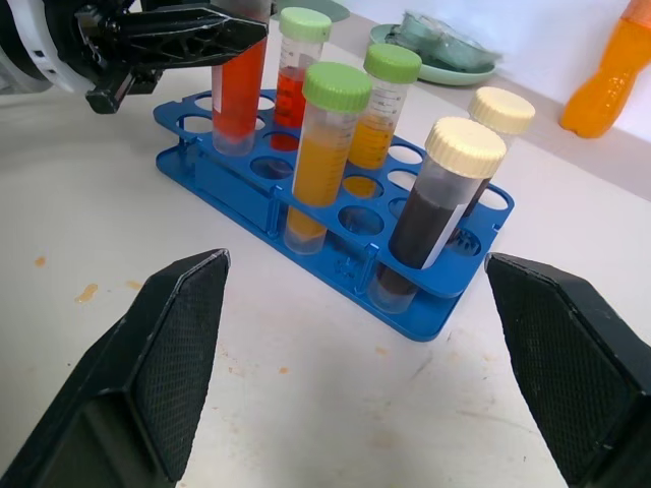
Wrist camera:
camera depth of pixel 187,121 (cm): 30
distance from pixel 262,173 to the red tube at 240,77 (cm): 6
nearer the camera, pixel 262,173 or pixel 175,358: pixel 175,358
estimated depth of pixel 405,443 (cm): 19
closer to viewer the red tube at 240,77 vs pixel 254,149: red tube at 240,77
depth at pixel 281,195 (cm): 24
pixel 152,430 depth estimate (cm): 6
